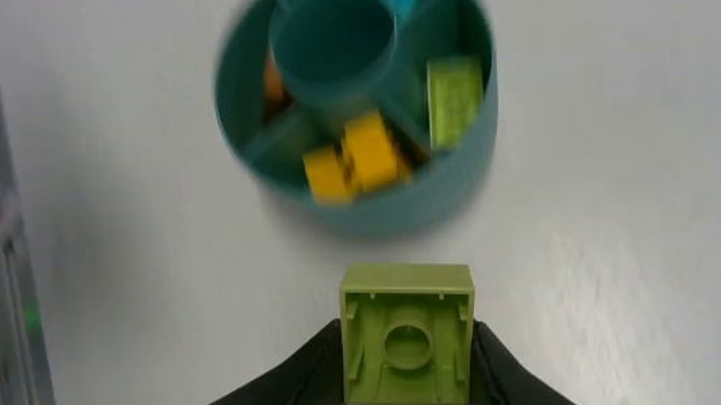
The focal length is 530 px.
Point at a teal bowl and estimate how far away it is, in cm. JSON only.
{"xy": [289, 16], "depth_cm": 25.3}
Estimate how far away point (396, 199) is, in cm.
27.0
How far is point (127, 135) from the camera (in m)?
0.389
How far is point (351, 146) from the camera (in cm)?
25.8
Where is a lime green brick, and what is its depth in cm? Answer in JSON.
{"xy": [407, 313], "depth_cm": 12.5}
